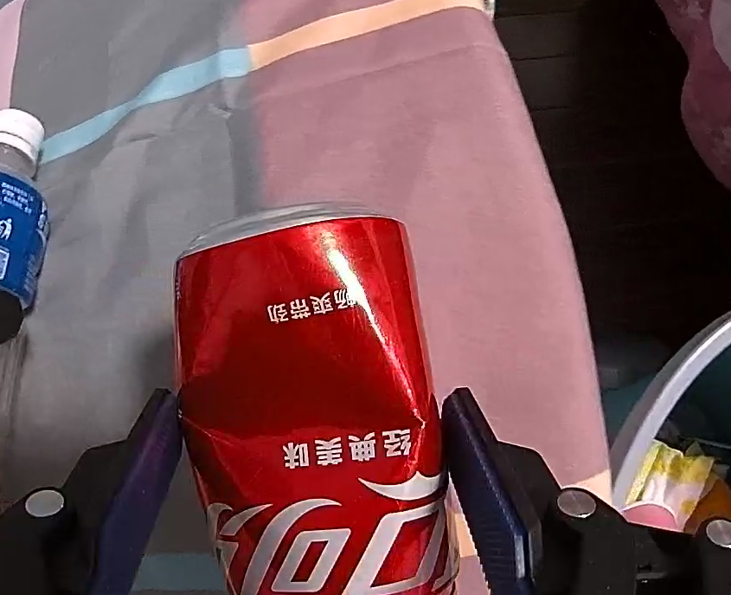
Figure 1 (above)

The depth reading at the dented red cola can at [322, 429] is 4 in.
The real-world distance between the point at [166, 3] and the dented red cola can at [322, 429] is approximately 10 in.
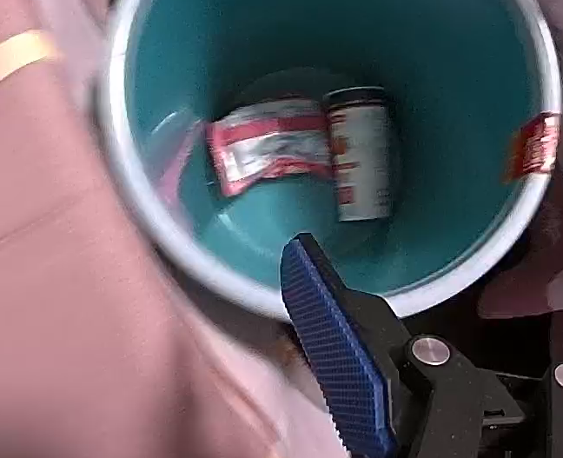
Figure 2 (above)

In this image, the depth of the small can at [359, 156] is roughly 17 in.
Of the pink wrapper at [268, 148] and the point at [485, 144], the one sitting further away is the pink wrapper at [268, 148].
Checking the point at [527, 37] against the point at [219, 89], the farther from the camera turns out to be the point at [219, 89].
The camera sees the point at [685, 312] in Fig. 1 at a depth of 25 in.
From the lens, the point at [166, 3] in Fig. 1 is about 10 in away.
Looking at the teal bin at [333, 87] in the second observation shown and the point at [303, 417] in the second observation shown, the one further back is the teal bin at [333, 87] in the second observation shown.
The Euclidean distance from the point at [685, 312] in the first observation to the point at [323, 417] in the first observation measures 27 in.
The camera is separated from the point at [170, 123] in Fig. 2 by 13 in.
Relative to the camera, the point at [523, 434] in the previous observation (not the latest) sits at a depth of 7 in.
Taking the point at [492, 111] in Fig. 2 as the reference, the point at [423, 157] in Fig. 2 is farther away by 5 in.
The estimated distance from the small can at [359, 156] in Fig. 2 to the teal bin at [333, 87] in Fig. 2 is 3 in.
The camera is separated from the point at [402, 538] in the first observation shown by 4 in.
